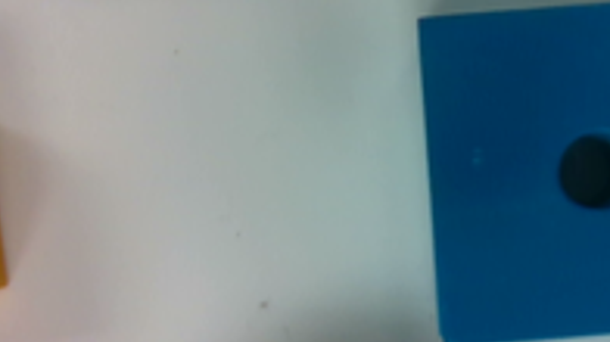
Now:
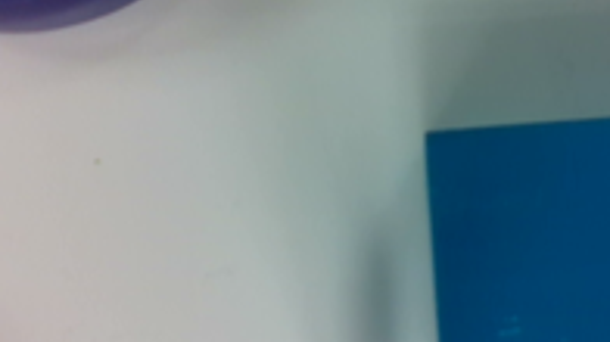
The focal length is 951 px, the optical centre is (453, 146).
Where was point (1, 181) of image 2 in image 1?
[104, 68]
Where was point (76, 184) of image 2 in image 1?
[159, 70]
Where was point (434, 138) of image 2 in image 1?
[424, 22]
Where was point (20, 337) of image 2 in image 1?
[119, 183]
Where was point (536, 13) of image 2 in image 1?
out of view
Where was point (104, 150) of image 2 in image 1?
[179, 45]
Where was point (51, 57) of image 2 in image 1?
out of view
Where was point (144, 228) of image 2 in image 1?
[210, 103]
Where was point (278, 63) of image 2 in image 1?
out of view
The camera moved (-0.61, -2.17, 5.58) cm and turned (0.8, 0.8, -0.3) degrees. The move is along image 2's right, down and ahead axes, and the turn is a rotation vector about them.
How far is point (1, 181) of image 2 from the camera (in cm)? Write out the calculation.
Same point in image 1: (104, 68)
Lens distortion: small
Without the rotation = (104, 68) rotated by (-0.8, -0.8, 0.3) degrees = (90, 79)
Disparity in y = 79 - 181 = -102 px
Pixels from centre = 79 - 146 = -67 px
Depth = (focal length * move down - pixels from centre * move ahead) / disparity = (951 * (-2.17) - (-67) * 5.58) / (-102) = (-2063.67 - (-373.86)) / (-102) = -1689.81 / (-102) = 16.6 cm
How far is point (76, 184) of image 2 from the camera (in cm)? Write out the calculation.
Same point in image 1: (159, 70)
Lens distortion: small
Without the rotation = (159, 70) rotated by (-0.8, -0.8, 0.3) degrees = (145, 81)
Disparity in y = 81 - 184 = -103 px
Pixels from centre = 81 - 146 = -65 px
Depth = (focal length * move down - pixels from centre * move ahead) / disparity = (951 * (-2.17) - (-65) * 5.58) / (-103) = (-2063.67 - (-362.7)) / (-103) = -1700.97 / (-103) = 16.5 cm
